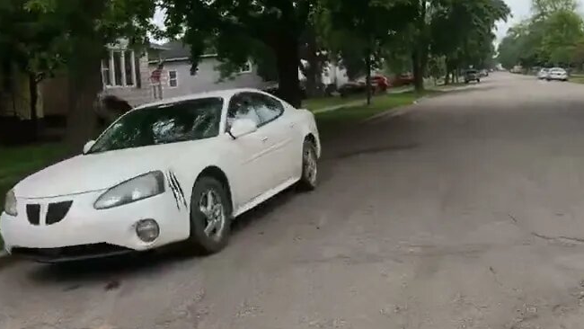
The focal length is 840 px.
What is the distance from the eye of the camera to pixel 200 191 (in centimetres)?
784

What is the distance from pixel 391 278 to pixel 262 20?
1492cm

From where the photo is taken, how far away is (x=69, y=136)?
14101mm

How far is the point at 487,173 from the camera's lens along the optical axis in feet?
38.7

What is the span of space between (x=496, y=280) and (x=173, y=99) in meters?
5.15

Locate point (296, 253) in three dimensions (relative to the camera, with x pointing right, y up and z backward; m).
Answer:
(0.05, -0.80, -7.69)

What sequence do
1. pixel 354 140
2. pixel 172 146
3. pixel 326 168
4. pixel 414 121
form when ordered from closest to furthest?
pixel 172 146 → pixel 326 168 → pixel 354 140 → pixel 414 121

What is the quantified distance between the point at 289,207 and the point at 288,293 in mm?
3853

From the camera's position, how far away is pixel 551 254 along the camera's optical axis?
6.91 m

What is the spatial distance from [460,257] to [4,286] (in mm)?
3968

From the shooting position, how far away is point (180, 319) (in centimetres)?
604

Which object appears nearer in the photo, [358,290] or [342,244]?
[358,290]

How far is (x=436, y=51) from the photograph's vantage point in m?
43.4

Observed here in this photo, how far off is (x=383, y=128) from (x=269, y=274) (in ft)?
50.3

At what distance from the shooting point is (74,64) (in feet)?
41.5

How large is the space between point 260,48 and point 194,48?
69.5 inches

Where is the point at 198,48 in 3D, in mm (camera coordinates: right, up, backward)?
(-2486, 3100, -22809)

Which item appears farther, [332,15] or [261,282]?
[332,15]

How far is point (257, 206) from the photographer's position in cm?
990

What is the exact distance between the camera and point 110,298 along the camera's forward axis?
684 cm

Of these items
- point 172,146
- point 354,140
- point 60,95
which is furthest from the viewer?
point 60,95

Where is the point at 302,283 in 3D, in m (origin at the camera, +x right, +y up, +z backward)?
(0.09, -0.92, -6.67)

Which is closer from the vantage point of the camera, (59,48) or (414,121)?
(59,48)
